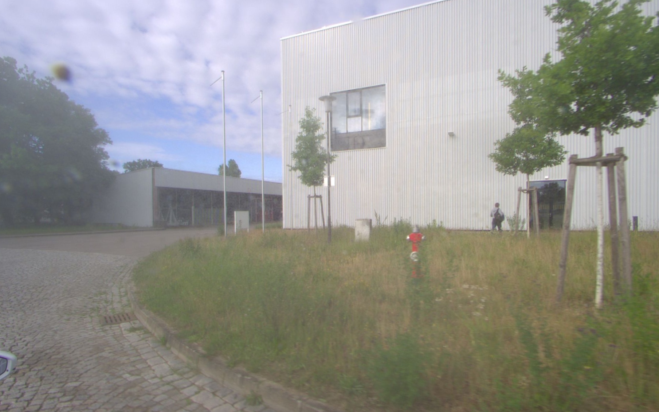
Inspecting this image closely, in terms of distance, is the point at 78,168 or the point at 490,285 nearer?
the point at 490,285

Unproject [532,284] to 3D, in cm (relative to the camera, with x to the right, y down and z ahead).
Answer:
(344, 128, 600)

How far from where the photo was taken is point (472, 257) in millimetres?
9579

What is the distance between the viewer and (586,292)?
18.7ft

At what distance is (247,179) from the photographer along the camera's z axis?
4690 centimetres

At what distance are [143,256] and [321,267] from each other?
26.6ft

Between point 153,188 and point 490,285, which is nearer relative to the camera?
point 490,285

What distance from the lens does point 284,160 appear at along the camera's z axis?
28228mm

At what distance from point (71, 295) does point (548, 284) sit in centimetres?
914

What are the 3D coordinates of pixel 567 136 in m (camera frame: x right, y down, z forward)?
(3.59, -1.01, 5.40)

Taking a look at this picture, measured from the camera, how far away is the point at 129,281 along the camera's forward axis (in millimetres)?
7960

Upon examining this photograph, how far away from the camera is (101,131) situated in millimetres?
32954

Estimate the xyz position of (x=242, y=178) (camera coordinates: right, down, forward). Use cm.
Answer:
(-1113, -342, 4607)

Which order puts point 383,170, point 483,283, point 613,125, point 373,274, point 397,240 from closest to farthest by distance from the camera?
point 613,125 < point 483,283 < point 373,274 < point 397,240 < point 383,170

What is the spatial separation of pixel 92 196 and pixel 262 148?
27.7 m

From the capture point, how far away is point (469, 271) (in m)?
7.56

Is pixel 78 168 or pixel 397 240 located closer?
pixel 397 240

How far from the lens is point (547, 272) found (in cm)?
720

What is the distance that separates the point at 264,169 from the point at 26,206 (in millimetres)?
31768

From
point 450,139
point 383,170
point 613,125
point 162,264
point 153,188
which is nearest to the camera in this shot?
point 613,125

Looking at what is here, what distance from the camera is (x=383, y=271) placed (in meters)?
7.90

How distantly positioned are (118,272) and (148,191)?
27.9 metres

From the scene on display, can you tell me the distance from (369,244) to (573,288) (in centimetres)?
669
